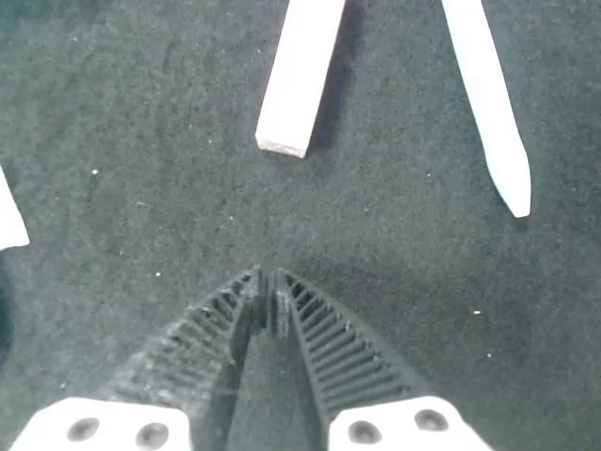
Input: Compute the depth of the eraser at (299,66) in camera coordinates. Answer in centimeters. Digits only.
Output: 14.9
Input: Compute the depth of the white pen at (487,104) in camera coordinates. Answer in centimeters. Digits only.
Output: 15.7
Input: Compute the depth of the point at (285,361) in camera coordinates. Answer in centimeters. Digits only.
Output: 15.1
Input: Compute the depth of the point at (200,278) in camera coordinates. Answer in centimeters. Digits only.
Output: 15.1
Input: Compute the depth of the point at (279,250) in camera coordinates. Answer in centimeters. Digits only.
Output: 15.3
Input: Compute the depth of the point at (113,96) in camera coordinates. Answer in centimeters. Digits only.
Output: 15.3
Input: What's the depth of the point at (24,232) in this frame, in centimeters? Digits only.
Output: 14.7
